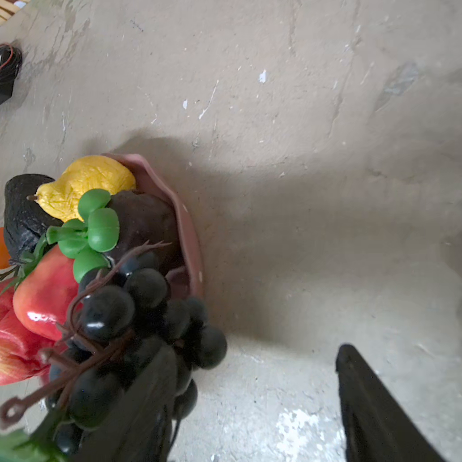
(1) Current distance from fingertips to the fruit bowl seen at (186,276)?
Solution: About 94 mm from the fruit bowl seen at (186,276).
